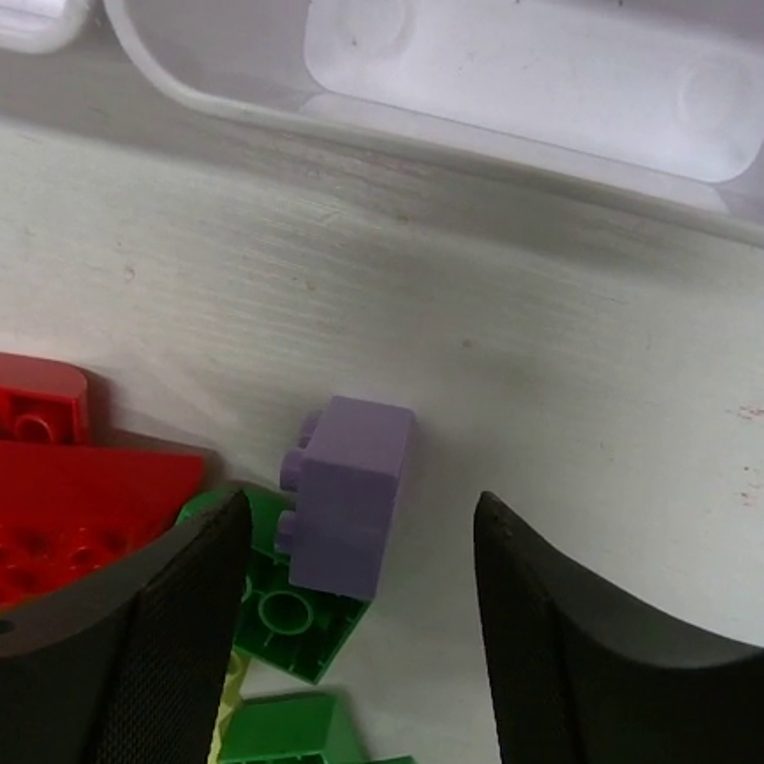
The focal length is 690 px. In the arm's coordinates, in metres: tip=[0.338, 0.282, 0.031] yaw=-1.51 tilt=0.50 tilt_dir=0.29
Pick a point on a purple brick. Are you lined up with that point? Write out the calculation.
Purple brick: at (344, 476)
Going straight down, the gripper lands at: (360, 509)
Gap right in the picture ~ -0.001 m
Gap up in the picture ~ 0.013 m
Picture right, in the arm's axes = (cos(yaw), sin(yaw)) = (cos(-1.51), sin(-1.51)) = (0.061, -0.998)
Picture up, in the arm's axes = (-sin(yaw), cos(yaw)) = (0.998, 0.061)
Move = gap right * picture right + gap up * picture up = -0.001 * (0.061, -0.998) + 0.013 * (0.998, 0.061) = (0.013, 0.002) m
New position = tip + move = (0.338, 0.282) + (0.013, 0.002) = (0.351, 0.284) m
Distance to move = sqrt(0.013**2 + 0.002**2) = 0.013 m
Lined up (within 0.02 m)? 0.013 < 0.02, so yes
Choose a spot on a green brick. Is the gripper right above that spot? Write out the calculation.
Green brick: at (293, 757)
Going straight down, the gripper lands at: (360, 509)
Gap right in the picture ~ -0.021 m
Gap up in the picture ~ -0.084 m
Picture right, in the arm's axes = (cos(yaw), sin(yaw)) = (cos(-1.51), sin(-1.51)) = (0.061, -0.998)
Picture up, in the arm's axes = (-sin(yaw), cos(yaw)) = (0.998, 0.061)
Move = gap right * picture right + gap up * picture up = -0.021 * (0.061, -0.998) + (-0.084) * (0.998, 0.061) = (-0.085, 0.016) m
New position = tip + move = (0.338, 0.282) + (-0.085, 0.016) = (0.253, 0.298) m
Distance to move = sqrt((-0.085)**2 + 0.016**2) = 0.086 m
Lined up (within 0.02 m)? 0.086 >= 0.02, so no
